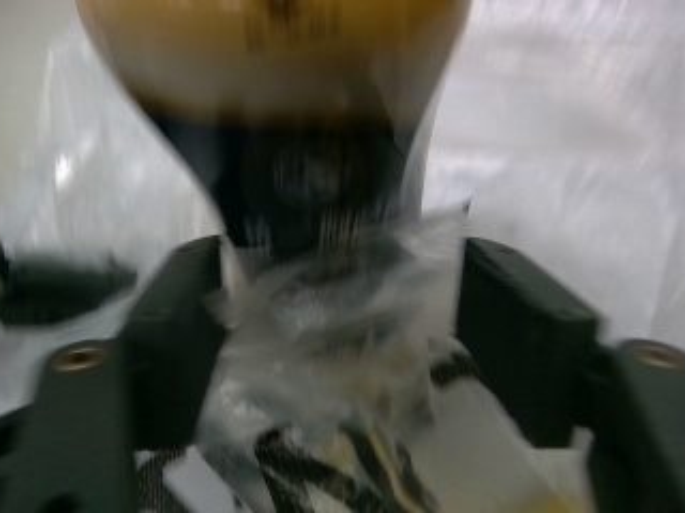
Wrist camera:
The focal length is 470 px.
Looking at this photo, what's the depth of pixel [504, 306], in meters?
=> 0.082 m
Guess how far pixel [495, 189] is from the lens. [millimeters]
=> 193 mm
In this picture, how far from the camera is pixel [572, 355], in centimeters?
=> 7.0 cm
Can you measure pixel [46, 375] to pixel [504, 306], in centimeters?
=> 7.2 cm
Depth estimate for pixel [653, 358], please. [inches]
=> 2.6 in
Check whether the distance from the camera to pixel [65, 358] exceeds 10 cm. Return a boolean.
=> false
